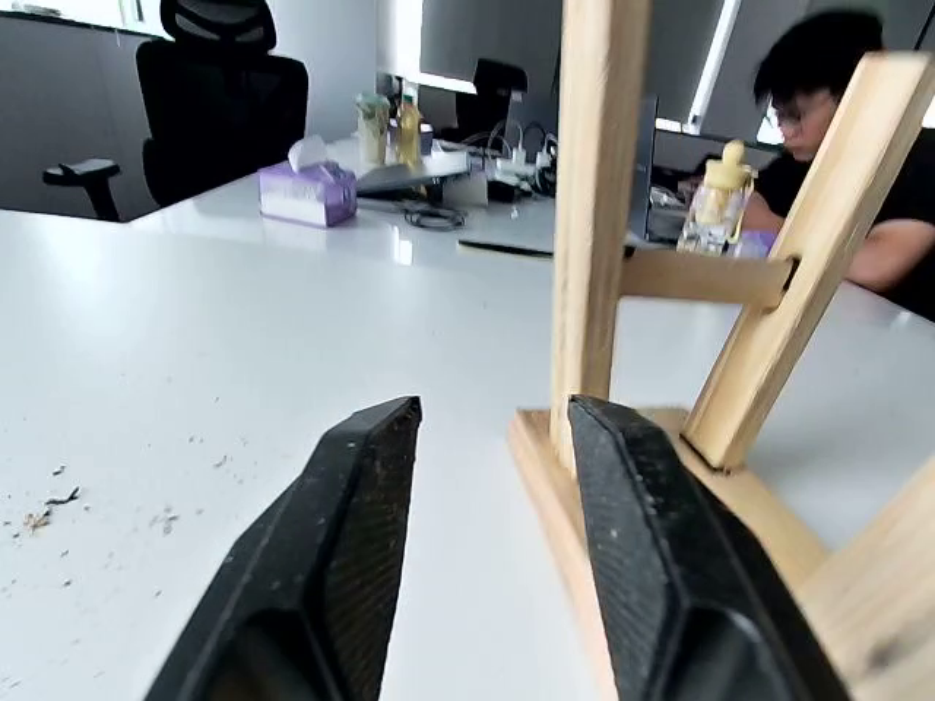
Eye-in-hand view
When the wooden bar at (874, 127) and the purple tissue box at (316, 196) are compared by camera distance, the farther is the purple tissue box.
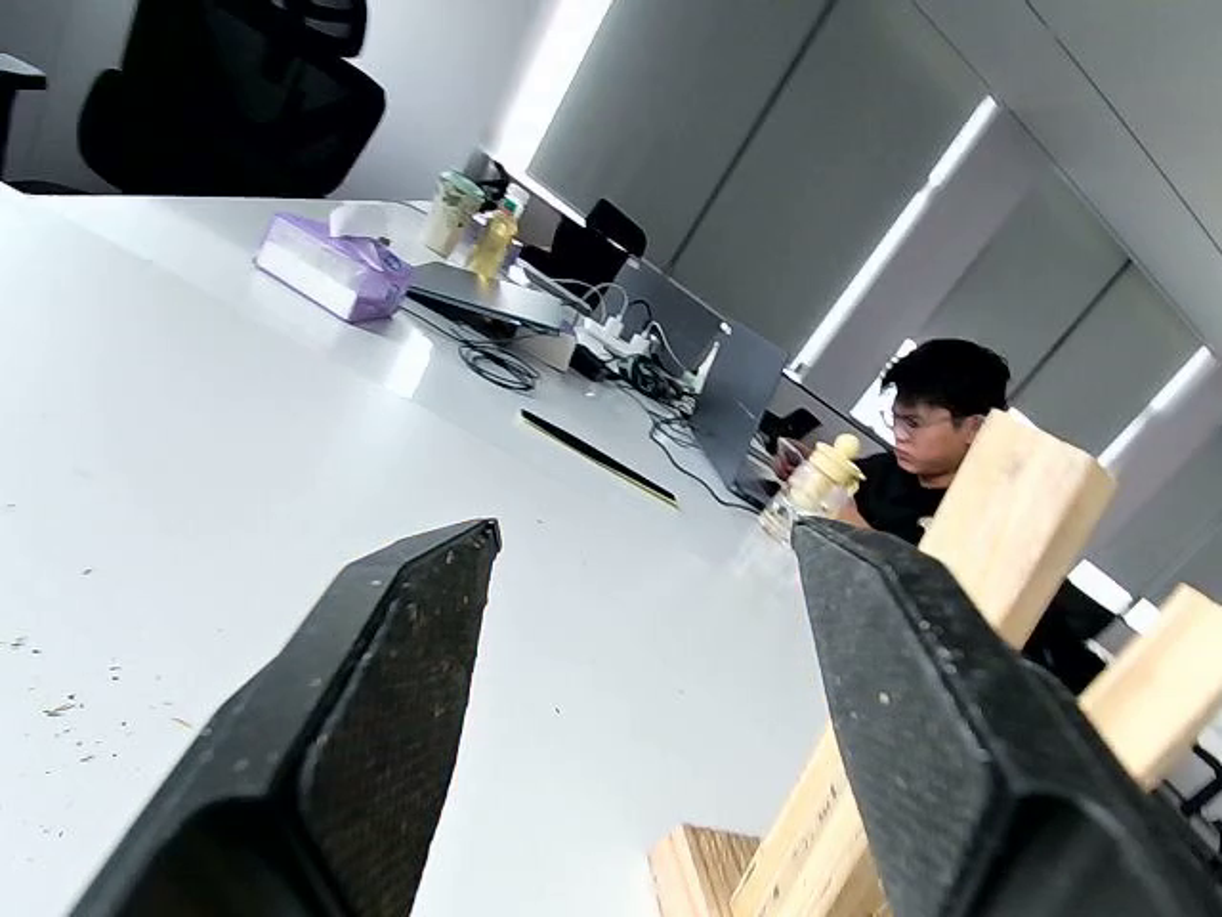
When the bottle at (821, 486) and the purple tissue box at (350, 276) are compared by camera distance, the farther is the bottle.
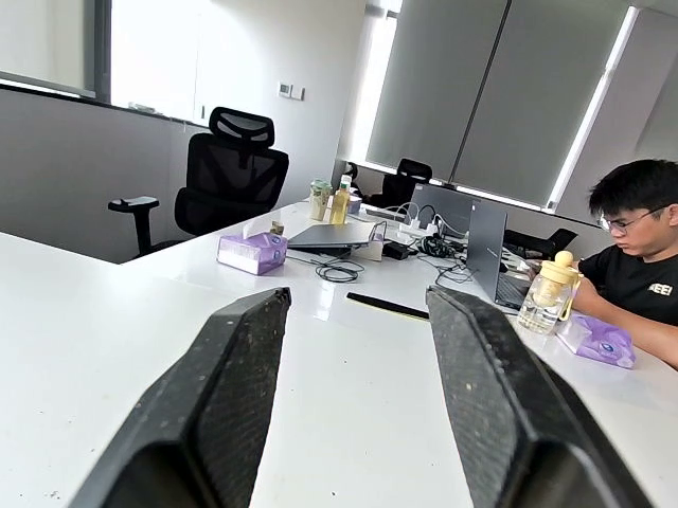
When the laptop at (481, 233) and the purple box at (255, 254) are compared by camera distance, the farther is the laptop.
